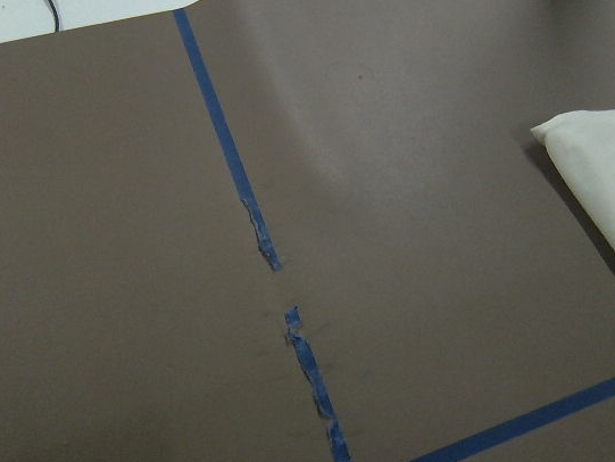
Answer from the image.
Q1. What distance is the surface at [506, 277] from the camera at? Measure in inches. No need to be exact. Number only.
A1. 14

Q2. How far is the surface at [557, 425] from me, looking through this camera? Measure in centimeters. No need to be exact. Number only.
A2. 31

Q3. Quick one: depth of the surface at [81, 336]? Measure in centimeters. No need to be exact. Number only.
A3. 33

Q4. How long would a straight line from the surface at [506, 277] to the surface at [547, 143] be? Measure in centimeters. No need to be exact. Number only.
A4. 12

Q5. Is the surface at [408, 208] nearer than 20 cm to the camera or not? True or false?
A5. False.

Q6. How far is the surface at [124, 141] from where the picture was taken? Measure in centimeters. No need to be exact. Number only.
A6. 39

